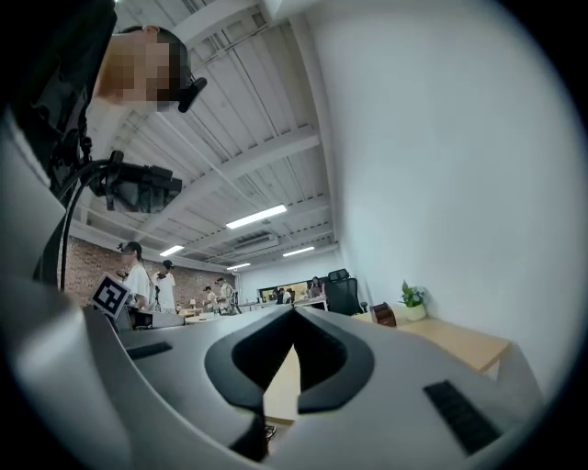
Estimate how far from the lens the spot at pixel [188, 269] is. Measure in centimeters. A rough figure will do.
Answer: 411cm
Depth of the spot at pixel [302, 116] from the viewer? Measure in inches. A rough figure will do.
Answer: 57in
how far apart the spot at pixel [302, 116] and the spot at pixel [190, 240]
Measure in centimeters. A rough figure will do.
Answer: 423cm
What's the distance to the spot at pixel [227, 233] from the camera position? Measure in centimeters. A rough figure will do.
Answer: 348cm
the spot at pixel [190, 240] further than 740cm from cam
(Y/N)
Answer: N
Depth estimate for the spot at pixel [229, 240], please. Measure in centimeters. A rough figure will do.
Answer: 410cm
